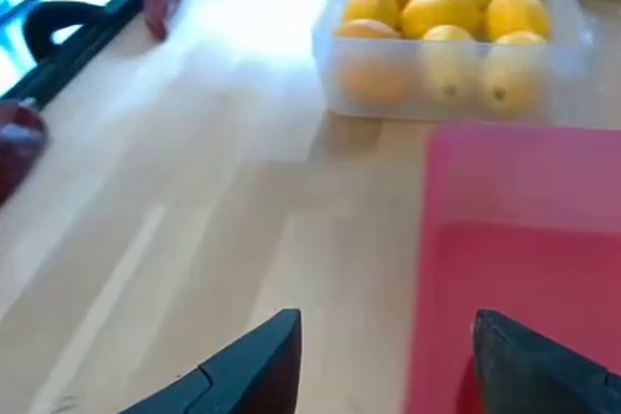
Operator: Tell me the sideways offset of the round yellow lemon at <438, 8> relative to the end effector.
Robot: 6.2 cm right
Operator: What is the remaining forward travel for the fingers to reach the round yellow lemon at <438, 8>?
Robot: 33.8 cm
